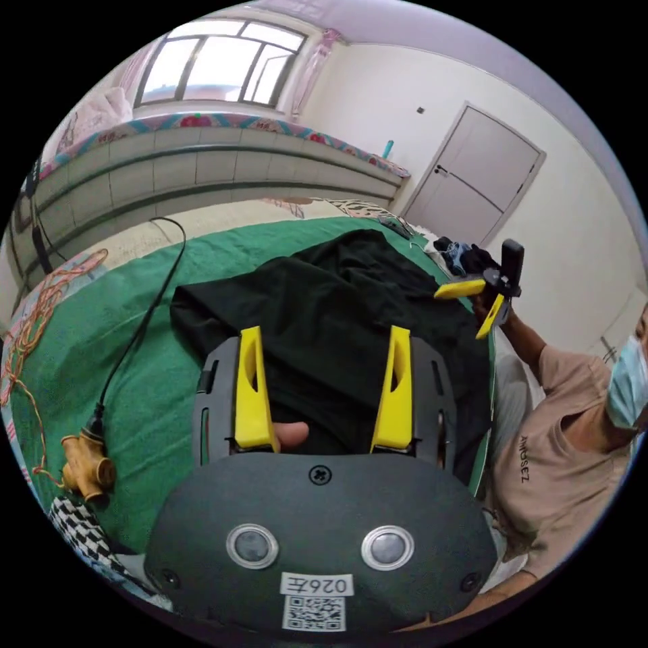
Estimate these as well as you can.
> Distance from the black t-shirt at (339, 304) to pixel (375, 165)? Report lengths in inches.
74.3 in or so.
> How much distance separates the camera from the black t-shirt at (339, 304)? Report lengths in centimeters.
Approximately 30.3 cm.
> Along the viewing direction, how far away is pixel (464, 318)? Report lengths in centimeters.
It's 49.5 cm away.
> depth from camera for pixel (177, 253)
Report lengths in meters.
The camera is 0.262 m from pixel (177, 253).
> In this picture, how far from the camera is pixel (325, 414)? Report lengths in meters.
Pixel (325, 414) sits about 0.203 m away.
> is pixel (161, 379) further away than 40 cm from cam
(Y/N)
N
